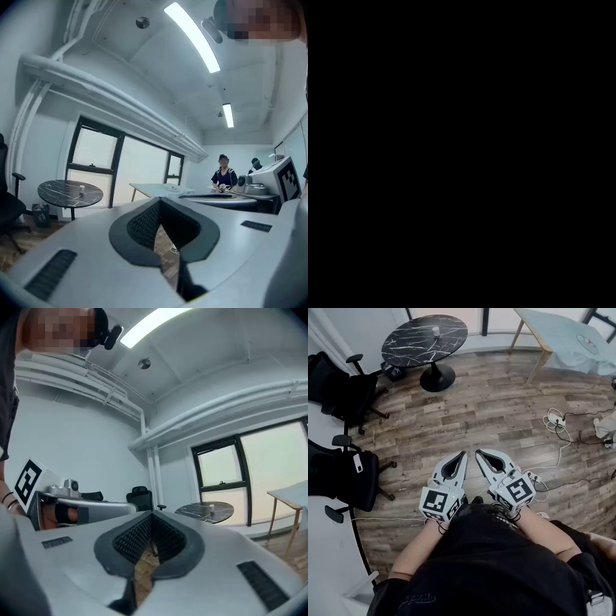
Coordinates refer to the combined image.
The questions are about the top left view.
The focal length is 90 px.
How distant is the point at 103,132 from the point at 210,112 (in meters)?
3.33

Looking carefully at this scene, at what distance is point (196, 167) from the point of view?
3.86 metres

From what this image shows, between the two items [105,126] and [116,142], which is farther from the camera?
[116,142]

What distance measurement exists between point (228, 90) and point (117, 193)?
150.93 inches

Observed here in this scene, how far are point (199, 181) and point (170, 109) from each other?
3076 mm

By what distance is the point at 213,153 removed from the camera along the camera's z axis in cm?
351.1

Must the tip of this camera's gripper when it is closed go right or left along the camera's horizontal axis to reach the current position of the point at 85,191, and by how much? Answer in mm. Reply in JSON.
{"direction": "left", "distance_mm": 858}

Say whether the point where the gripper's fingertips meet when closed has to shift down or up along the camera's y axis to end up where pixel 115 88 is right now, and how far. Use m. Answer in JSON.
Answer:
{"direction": "up", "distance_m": 0.894}

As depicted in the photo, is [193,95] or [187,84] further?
[193,95]

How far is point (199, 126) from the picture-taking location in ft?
12.36

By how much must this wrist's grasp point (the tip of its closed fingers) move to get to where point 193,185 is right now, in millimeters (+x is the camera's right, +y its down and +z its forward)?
(1690, 1304, 3532)

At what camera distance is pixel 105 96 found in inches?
42.61

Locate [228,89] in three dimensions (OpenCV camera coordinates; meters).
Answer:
(1.937, -1.723, 1.662)

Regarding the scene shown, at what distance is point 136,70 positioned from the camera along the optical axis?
5.191ft

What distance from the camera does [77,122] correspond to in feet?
4.25

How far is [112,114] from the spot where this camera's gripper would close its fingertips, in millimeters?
1765

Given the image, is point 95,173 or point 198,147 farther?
point 198,147

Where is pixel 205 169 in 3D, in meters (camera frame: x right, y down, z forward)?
(2.234, 0.667, 3.548)

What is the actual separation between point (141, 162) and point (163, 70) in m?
2.31

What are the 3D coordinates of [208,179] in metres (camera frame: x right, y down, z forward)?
(2.235, 1.064, 3.322)

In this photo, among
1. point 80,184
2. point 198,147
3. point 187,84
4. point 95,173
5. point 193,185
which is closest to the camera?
point 80,184

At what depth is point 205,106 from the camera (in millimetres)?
2519

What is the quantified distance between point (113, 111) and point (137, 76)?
101.4 cm

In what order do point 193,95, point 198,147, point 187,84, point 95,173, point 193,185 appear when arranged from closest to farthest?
1. point 95,173
2. point 187,84
3. point 193,95
4. point 198,147
5. point 193,185

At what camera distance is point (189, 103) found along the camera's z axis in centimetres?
253.8

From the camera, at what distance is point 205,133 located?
13.104 feet

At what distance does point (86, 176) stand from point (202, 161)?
4.16 meters
